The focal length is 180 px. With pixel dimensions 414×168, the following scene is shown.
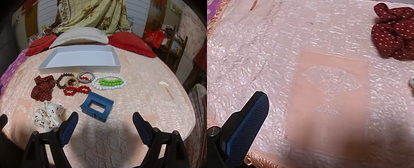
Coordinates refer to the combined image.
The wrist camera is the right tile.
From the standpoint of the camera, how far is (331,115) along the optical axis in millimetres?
210

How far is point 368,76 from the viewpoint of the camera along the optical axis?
0.733 ft

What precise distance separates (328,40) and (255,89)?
0.425 feet

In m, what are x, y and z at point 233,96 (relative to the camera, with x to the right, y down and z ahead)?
(-0.113, 0.022, 0.248)

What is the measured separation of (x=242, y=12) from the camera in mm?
346

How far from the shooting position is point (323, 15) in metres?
0.291

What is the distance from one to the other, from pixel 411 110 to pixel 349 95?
0.080 meters

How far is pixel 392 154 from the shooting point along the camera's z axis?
17.4 centimetres

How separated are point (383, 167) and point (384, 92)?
9.3cm

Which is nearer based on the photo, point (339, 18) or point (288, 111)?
point (288, 111)

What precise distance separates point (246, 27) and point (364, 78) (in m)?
0.238

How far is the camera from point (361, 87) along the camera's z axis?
21.9 cm

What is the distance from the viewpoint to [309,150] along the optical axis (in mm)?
197

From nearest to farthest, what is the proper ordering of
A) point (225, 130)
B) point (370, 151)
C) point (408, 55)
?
point (225, 130), point (370, 151), point (408, 55)

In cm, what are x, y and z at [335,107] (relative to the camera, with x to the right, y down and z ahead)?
(2.9, 2.9, 21.4)

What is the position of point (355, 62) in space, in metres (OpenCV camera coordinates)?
(0.061, -0.029, 0.237)

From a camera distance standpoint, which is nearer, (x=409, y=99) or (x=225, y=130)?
(x=225, y=130)

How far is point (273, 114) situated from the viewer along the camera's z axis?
0.225 metres

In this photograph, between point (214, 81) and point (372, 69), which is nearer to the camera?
point (372, 69)

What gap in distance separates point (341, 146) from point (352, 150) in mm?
13

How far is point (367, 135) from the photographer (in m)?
0.191

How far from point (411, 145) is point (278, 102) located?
0.554 ft

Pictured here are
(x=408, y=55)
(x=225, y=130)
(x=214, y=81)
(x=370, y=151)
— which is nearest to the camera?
(x=225, y=130)
